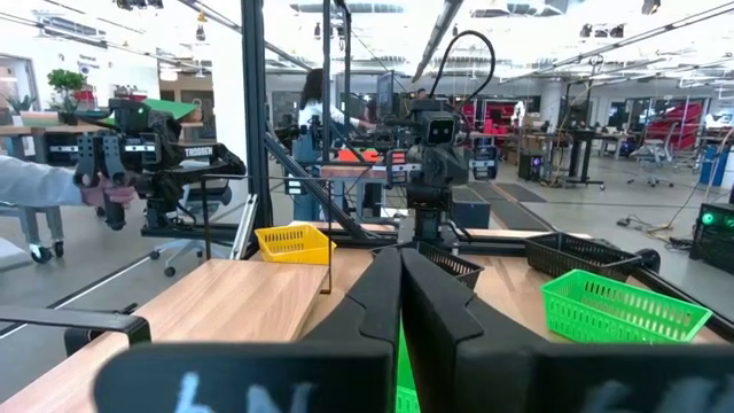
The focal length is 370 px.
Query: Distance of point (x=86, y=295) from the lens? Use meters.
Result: 2.205 meters or so.
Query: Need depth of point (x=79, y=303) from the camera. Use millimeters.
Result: 2109 millimeters.
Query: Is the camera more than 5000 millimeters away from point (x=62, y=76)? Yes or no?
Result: no
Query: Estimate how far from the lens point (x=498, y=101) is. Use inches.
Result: The depth is 198.7 inches.
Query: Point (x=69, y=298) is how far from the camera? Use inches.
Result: Roughly 83.6 inches.
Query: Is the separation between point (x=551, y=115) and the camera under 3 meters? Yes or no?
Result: no
